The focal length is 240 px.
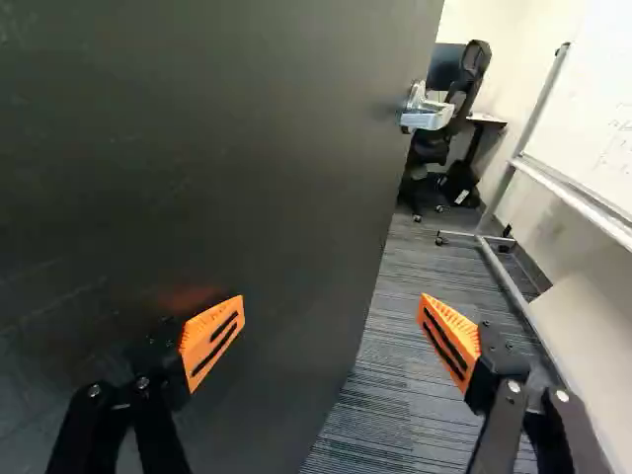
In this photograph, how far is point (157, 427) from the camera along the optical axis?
8.7cm

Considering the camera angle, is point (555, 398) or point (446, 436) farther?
point (446, 436)

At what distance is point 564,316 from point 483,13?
2718 millimetres

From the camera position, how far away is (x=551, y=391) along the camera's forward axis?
10.2cm

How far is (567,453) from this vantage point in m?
0.077

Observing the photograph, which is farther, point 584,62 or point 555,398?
point 584,62

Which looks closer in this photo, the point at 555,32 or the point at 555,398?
the point at 555,398

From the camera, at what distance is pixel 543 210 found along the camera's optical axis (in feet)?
5.006

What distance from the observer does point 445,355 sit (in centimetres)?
14.3

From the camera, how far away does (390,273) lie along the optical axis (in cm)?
154.8

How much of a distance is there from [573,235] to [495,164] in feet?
3.770

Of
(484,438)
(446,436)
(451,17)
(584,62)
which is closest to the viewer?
(484,438)

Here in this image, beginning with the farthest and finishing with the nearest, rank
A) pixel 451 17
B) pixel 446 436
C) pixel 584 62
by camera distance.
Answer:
1. pixel 451 17
2. pixel 584 62
3. pixel 446 436

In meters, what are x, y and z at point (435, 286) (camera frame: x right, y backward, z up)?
(0.692, -1.462, -0.245)

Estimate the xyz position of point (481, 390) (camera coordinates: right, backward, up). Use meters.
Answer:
(0.075, -0.111, -0.068)

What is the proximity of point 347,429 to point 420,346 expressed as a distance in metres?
0.509

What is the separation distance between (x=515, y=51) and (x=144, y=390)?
10.614ft

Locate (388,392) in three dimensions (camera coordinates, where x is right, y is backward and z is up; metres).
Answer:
(0.263, -0.963, -0.598)

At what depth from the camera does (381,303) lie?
133.5 cm

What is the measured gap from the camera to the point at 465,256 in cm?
173.4

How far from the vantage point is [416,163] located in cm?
200.4

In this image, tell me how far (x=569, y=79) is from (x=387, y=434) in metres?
1.782

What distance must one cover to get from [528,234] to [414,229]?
2.519 ft
